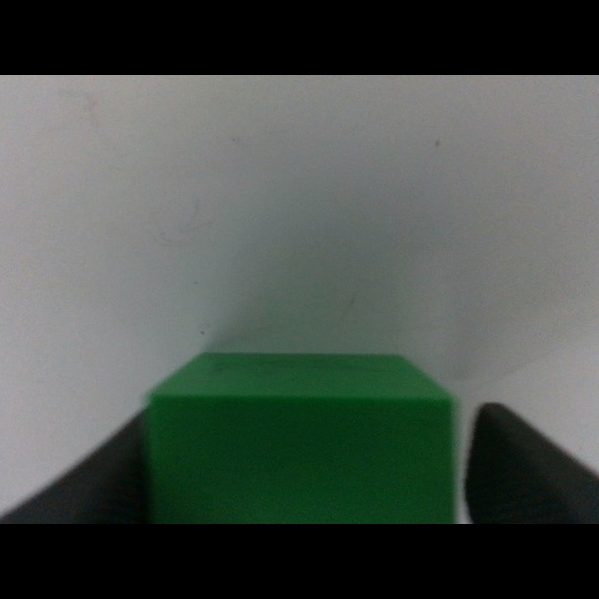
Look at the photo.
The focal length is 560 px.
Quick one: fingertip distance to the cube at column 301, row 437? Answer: The separation between the fingertips and the cube at column 301, row 437 measures 37 millimeters.
